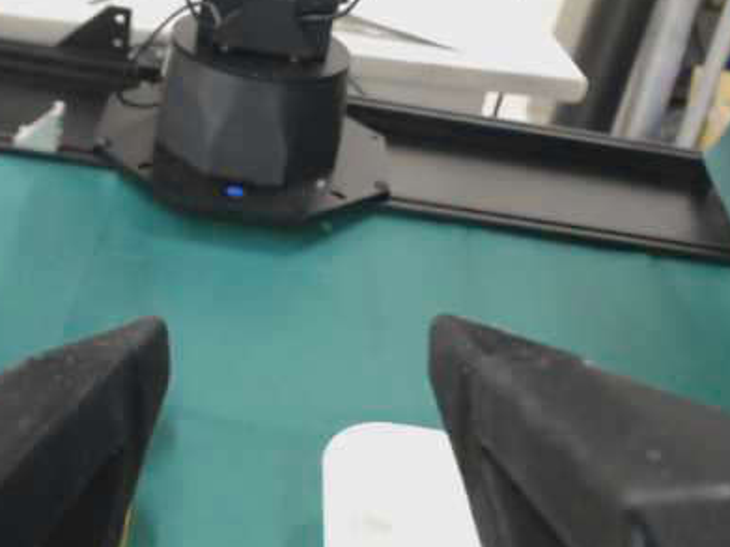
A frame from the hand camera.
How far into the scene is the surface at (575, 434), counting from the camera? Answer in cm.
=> 10.9 centimeters
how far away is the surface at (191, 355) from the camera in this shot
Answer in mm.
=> 655 millimeters
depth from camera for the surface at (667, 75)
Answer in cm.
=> 301.3 centimeters
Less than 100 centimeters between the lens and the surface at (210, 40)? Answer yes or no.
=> Yes
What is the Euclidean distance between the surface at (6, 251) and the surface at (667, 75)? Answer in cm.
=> 253.6 centimeters
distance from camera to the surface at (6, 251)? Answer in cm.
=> 70.7 centimeters
